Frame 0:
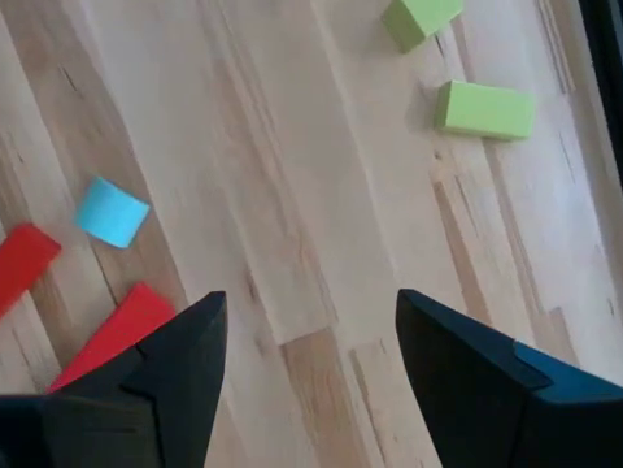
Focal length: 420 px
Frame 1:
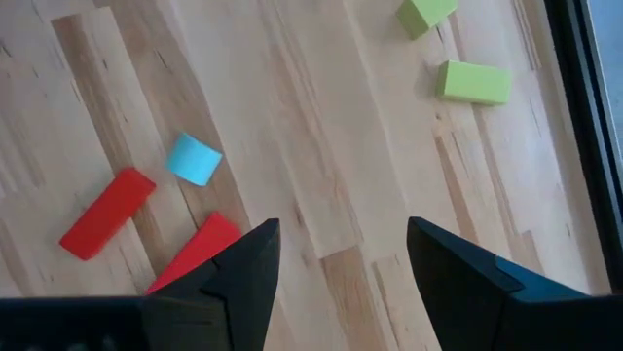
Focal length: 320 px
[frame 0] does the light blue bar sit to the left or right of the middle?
Left.
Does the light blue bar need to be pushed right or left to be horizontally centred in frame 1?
Right.
